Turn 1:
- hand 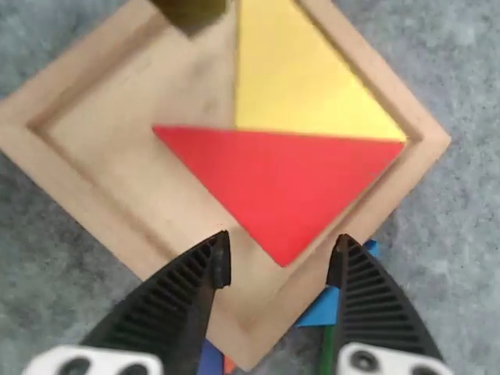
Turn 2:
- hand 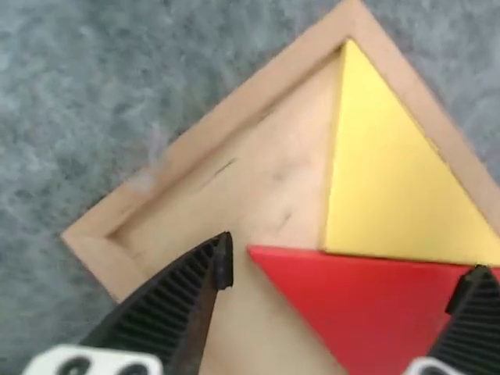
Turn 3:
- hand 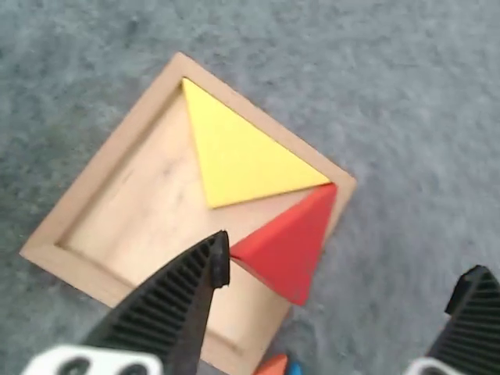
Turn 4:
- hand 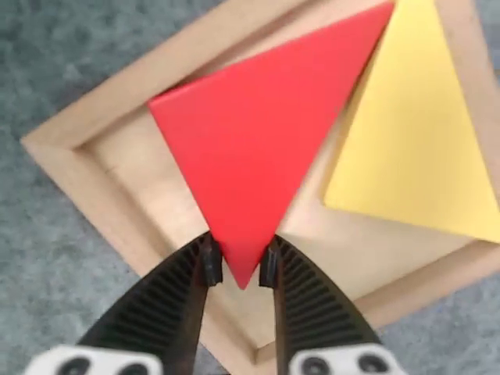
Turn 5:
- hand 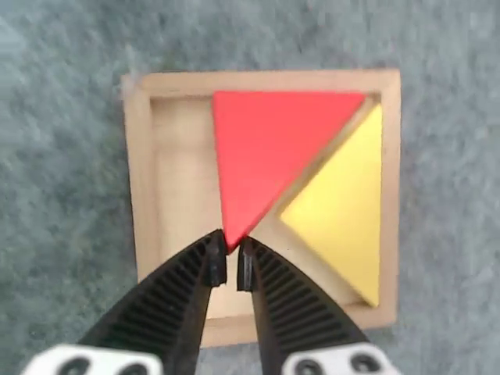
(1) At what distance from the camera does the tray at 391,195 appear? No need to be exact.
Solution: Around 7 in
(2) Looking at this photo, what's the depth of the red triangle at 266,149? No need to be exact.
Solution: Around 6 in
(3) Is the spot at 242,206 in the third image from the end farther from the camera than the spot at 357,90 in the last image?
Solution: Yes
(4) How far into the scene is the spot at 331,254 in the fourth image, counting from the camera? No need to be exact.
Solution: Around 5 in
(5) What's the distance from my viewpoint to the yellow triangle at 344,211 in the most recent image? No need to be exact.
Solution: Around 6 in
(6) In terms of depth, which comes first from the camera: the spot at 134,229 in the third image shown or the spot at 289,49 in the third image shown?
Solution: The spot at 134,229 in the third image shown
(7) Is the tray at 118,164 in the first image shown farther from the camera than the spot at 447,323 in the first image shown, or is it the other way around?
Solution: The spot at 447,323 in the first image shown
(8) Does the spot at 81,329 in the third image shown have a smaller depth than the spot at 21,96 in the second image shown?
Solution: No
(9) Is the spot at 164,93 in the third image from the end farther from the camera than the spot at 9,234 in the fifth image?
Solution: Yes
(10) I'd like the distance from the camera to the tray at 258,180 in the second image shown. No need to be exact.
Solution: Around 5 in
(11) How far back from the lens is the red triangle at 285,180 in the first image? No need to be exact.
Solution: Around 5 in
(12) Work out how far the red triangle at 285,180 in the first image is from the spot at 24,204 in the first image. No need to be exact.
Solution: Around 4 in
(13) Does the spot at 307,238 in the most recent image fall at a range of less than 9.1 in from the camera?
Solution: Yes
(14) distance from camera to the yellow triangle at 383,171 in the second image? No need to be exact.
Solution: Around 5 in
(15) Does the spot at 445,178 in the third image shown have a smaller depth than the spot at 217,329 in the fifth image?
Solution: No
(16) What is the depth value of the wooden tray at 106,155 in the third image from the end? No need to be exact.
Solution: Around 7 in
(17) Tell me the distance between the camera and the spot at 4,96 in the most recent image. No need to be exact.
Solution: Around 6 in
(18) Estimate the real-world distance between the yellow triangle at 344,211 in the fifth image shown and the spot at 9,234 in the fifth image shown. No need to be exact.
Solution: Around 6 in
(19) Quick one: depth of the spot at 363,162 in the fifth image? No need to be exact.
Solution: Around 6 in
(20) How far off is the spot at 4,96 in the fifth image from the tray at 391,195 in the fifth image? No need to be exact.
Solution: Around 7 in
